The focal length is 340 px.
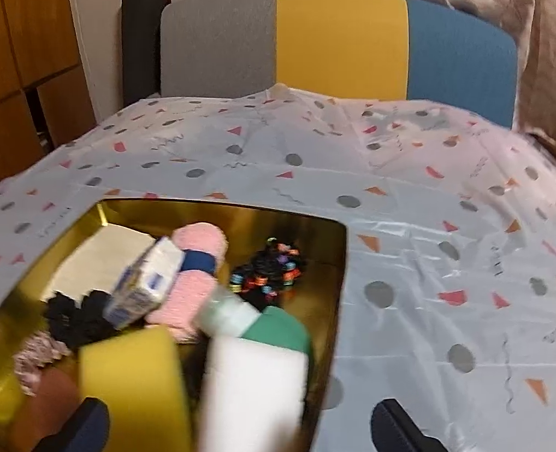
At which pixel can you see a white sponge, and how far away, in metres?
(250,420), 0.154 metres

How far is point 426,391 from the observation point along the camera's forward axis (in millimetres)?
223

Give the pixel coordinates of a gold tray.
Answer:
(330, 305)

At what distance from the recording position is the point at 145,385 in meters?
0.18

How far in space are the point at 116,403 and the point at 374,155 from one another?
639 mm

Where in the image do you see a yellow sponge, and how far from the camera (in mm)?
(133,404), 168 mm

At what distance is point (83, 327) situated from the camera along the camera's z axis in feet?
0.76

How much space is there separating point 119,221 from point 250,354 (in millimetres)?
262

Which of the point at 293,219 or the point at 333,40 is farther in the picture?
the point at 333,40

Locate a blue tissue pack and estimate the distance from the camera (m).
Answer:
(144, 283), 0.215 m

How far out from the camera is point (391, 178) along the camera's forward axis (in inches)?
19.91

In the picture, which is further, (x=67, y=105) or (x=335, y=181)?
(x=67, y=105)

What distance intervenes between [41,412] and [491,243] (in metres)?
0.51

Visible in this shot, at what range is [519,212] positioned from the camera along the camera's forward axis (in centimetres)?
44.7

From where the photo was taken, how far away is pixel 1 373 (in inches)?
8.14

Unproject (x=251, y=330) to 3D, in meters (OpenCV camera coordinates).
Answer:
(-0.017, 0.067, 0.208)

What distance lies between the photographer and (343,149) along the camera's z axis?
637 mm

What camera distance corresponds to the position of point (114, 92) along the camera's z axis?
51.86 inches

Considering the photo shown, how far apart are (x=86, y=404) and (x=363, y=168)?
0.57 m

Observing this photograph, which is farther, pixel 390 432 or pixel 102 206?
pixel 102 206

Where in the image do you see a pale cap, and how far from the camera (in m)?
[228,315], 0.211 m

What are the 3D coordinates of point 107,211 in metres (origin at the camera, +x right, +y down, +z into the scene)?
(-0.193, -0.024, 0.354)
